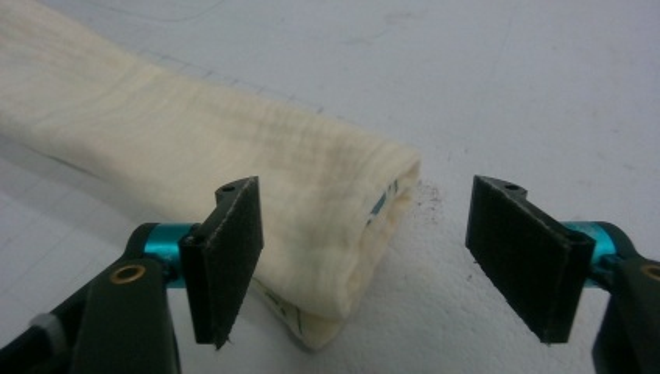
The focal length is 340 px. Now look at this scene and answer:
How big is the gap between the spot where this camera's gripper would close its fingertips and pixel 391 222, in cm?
2.3

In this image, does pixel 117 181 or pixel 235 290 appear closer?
pixel 235 290

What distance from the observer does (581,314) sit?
0.116 m

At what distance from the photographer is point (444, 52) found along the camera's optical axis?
8.34 inches

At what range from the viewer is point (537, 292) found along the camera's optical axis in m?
0.072

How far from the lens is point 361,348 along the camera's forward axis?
0.112 m

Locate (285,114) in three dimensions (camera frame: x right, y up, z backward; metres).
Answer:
(-0.019, 0.031, -0.148)

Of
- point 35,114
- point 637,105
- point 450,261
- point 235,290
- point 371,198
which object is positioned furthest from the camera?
point 637,105

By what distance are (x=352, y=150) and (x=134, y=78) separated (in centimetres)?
12.8

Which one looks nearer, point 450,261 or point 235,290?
point 235,290

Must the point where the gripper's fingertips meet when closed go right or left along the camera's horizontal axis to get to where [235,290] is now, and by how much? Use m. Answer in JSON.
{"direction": "left", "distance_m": 0.030}

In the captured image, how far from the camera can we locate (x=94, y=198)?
0.152 metres

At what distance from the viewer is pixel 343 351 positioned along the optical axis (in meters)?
0.111

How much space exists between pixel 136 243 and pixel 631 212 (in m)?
0.179

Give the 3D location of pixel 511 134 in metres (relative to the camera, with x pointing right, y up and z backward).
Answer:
(0.090, 0.026, -0.167)

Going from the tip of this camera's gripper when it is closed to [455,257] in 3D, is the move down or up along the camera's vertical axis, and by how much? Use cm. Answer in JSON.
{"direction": "down", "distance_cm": 2.1}

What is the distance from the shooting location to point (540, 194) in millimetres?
146

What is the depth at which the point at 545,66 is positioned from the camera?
200 millimetres

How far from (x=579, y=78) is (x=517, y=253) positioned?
170 millimetres

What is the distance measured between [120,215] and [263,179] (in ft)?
0.218

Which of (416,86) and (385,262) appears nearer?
(385,262)

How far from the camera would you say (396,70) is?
202 millimetres

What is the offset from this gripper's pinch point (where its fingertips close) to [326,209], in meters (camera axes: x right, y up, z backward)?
(-0.010, -0.001, -0.005)

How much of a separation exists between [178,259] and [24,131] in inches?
5.34

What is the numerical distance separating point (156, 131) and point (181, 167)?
3.5 centimetres

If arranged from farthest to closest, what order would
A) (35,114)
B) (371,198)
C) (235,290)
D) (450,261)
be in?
(35,114), (450,261), (371,198), (235,290)

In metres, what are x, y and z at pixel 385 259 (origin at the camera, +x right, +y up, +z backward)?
(0.021, -0.028, -0.130)
